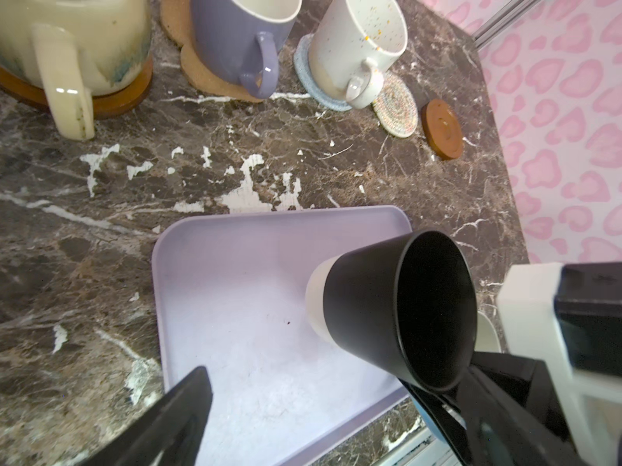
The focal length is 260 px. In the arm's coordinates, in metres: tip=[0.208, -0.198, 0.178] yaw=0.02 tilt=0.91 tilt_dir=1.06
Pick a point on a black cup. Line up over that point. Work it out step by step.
Black cup: at (393, 307)
Going straight down, the gripper lands at: (224, 342)
Gap right in the picture ≈ 0.046 m
Gap up in the picture ≈ 0.025 m
Picture right, in the arm's axes = (cos(yaw), sin(yaw)) = (cos(0.02), sin(0.02)) = (1.000, 0.020)
Picture up, in the arm's axes = (-sin(yaw), cos(yaw)) = (-0.020, 1.000)
Move = gap right × picture right + gap up × picture up = 0.046 × (1.000, 0.020) + 0.025 × (-0.020, 1.000) = (0.045, 0.026) m
New position = tip + move = (0.208, -0.198) + (0.045, 0.026) = (0.253, -0.172) m
Length of the move = √(0.045² + 0.026²) = 0.052 m
Lined up before moving (within 0.02 m)? 0.052 ≥ 0.02, so no
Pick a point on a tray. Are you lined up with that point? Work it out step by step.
Tray: at (228, 258)
Going straight down, the gripper lands at: (224, 342)
Gap right in the picture ≈ -0.005 m
Gap up in the picture ≈ 0.069 m
Picture right, in the arm's axes = (cos(yaw), sin(yaw)) = (cos(0.02), sin(0.02)) = (1.000, 0.020)
Picture up, in the arm's axes = (-sin(yaw), cos(yaw)) = (-0.020, 1.000)
Move = gap right × picture right + gap up × picture up = -0.005 × (1.000, 0.020) + 0.069 × (-0.020, 1.000) = (-0.006, 0.069) m
New position = tip + move = (0.208, -0.198) + (-0.006, 0.069) = (0.202, -0.129) m
Length of the move = √((-0.006)² + 0.069²) = 0.069 m
Lined up (within 0.02 m)? 0.069 ≥ 0.02, so no
